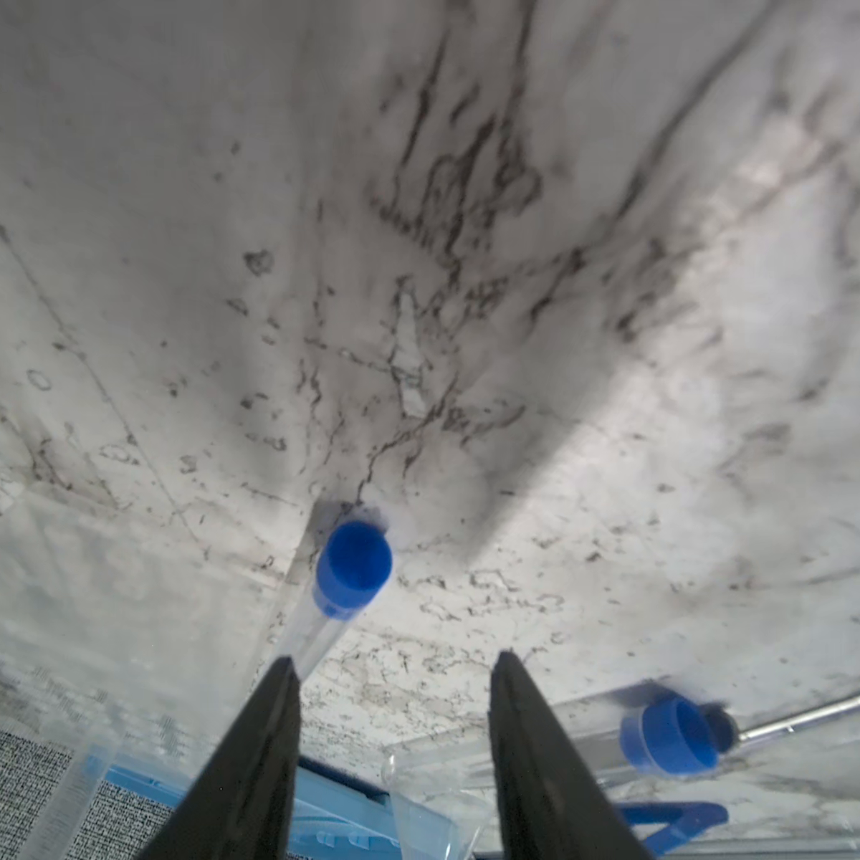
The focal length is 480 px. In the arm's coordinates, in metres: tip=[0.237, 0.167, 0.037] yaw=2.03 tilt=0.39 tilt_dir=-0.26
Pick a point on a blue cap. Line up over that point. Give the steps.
Blue cap: at (356, 557)
Where the gripper would land: (412, 555)
Offset right in the picture ≈ -0.011 m
Offset up in the picture ≈ 0.009 m
Picture right, in the arm's axes = (cos(yaw), sin(yaw)) = (cos(2.03), sin(2.03)) = (-0.443, 0.896)
Picture up, in the arm's axes = (-sin(yaw), cos(yaw)) = (-0.896, -0.443)
Move = offset right · picture right + offset up · picture up = -0.011 · (-0.443, 0.896) + 0.009 · (-0.896, -0.443) = (-0.003, -0.014) m
New position = tip + move = (0.237, 0.167) + (-0.003, -0.014) = (0.234, 0.153) m
Distance to move = √((-0.003)² + (-0.014)²) = 0.014 m
Lined up before moving (within 0.02 m)? 0.014 < 0.02, so yes
